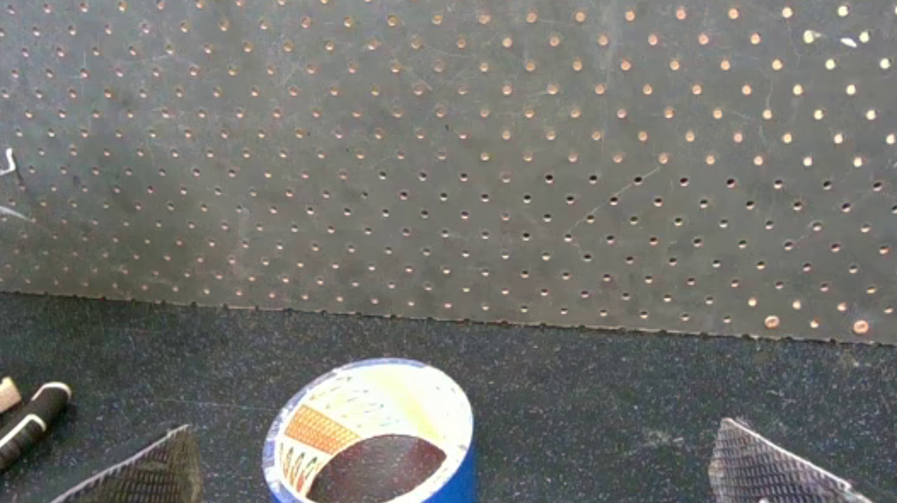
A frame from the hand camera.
Output the position of the tape roll minus the position of the fingertips, along camera axes x right, y down, z forward, in centimetres.
-3.6, 4.0, 18.2
